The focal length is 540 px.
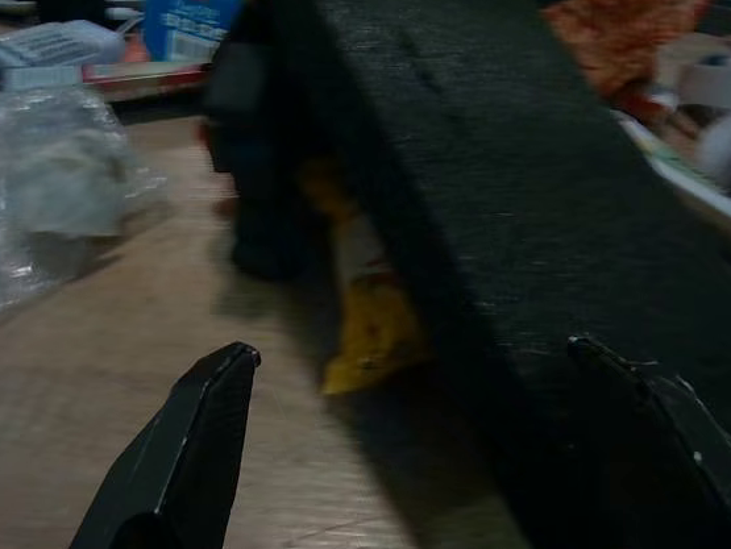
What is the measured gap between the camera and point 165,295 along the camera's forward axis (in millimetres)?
209

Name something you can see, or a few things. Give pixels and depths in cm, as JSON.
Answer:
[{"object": "yellow wrapper", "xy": [372, 319], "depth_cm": 17.3}, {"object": "blue packet", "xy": [187, 17], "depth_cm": 35.2}]

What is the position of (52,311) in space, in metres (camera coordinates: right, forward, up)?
(-0.118, 0.199, -0.014)

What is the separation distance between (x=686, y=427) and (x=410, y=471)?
3.88 inches

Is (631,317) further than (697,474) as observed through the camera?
Yes

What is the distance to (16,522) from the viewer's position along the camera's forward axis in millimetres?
141

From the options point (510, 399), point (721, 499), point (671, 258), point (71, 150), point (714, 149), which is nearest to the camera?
point (721, 499)

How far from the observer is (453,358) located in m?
0.127

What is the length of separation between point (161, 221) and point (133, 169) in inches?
1.24

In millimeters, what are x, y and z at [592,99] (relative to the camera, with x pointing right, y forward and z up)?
(84, 197, 65)

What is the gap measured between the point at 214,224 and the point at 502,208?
0.149m

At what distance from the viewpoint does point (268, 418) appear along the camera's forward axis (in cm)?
16.9

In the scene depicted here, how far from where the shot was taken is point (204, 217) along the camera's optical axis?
24.7 centimetres

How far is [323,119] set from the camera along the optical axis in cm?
15.2

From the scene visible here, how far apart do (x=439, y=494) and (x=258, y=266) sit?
10.9cm

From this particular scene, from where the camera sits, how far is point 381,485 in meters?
0.154

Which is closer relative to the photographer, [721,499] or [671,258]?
[721,499]

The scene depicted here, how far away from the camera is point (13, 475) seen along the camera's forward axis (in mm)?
150
